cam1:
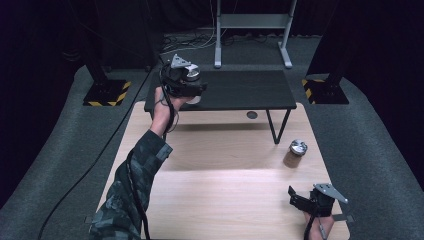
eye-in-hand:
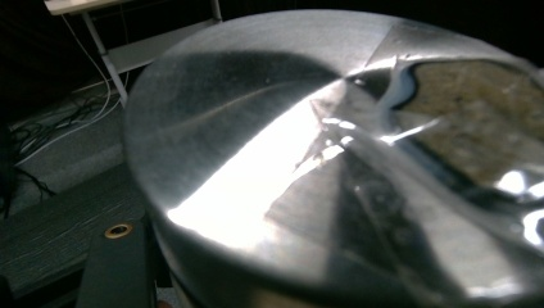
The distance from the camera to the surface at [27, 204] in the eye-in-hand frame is 1.32 metres.
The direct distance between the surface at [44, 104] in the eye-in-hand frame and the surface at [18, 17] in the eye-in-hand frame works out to 0.57 metres.
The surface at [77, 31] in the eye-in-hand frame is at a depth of 1.64 metres.
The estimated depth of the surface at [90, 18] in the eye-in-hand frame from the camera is 1.49 metres.
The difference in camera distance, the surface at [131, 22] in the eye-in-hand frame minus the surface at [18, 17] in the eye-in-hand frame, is 0.30 metres.
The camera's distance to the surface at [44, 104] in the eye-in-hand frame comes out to 1.81 metres.
